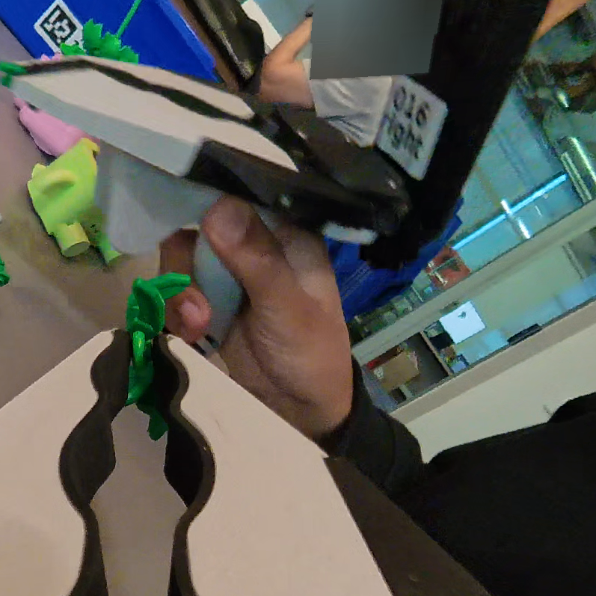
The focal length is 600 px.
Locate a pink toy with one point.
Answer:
(44, 128)

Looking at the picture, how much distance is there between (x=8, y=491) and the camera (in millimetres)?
76

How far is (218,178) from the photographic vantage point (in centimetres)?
22.0

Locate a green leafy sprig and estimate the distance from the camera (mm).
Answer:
[145,377], 122 mm

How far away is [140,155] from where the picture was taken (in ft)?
0.686

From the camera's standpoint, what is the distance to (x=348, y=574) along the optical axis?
2.95 inches

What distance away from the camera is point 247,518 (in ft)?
0.264

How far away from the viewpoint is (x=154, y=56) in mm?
506

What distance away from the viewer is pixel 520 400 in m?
3.248
